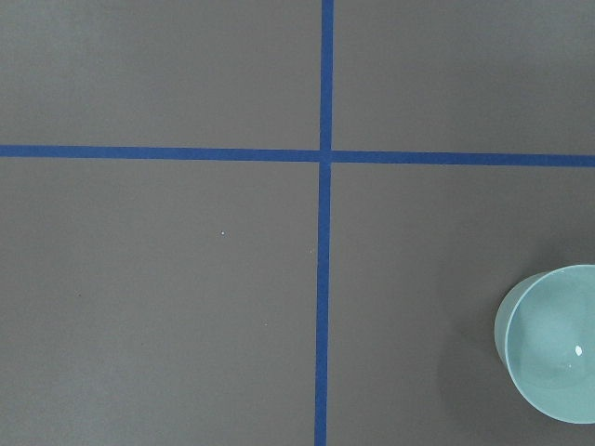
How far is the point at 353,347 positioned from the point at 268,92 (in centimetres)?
23.1

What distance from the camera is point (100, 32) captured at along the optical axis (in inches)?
14.52

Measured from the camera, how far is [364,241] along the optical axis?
37.0cm

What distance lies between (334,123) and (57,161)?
24.0cm

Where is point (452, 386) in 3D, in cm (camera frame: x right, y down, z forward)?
(13.4, 14.0, 37.3)

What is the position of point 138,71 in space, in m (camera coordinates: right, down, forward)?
(-0.136, -0.132, 0.369)

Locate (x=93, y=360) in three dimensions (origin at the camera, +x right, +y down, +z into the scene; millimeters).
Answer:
(-177, 117, 374)

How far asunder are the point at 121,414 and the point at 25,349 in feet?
0.331

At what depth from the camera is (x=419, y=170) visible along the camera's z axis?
36.9 cm

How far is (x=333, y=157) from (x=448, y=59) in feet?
0.423

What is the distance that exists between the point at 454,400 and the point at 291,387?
0.463ft

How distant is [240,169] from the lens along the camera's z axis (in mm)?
370

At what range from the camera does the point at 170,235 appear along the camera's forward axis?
14.62 inches

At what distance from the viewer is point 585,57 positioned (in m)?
0.366

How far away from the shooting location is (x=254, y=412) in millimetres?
374

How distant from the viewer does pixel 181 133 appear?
14.55 inches

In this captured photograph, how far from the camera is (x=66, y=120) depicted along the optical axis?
0.370 m

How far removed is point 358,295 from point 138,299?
0.189 metres
